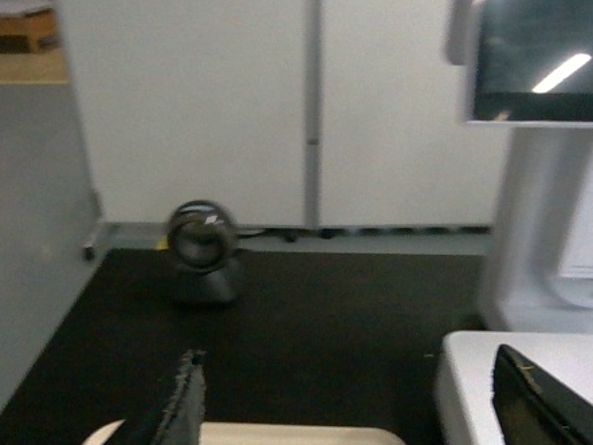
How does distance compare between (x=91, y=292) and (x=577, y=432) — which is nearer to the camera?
(x=577, y=432)

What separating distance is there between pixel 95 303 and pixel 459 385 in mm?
463

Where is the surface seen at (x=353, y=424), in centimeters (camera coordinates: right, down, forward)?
(5.5, 19.8, 52.3)

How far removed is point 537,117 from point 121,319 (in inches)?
20.17

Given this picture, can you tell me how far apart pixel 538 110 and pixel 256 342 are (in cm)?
38.6

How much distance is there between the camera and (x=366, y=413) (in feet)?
1.75

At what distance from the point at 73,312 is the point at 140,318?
8.5 centimetres

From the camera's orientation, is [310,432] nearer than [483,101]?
No

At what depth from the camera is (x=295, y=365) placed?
0.60 meters

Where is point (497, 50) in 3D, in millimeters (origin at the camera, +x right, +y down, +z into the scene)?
(156, -134, 425)

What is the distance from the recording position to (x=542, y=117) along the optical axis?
432 mm

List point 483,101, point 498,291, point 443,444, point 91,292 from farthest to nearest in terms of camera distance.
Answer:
point 91,292 → point 498,291 → point 443,444 → point 483,101

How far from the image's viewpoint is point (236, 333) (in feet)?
2.11

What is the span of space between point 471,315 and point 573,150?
255 mm

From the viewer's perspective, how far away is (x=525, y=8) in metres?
0.42

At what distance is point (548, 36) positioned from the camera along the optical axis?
0.42 meters

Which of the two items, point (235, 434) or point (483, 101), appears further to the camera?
point (235, 434)

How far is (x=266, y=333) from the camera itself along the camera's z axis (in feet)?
2.11

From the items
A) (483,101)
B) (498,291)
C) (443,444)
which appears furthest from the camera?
(498,291)

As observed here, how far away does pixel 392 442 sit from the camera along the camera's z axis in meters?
0.49

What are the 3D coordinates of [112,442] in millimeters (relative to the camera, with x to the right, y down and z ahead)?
(-26, 31, 75)

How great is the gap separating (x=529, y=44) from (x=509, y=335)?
0.26 meters

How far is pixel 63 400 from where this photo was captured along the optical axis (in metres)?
0.55
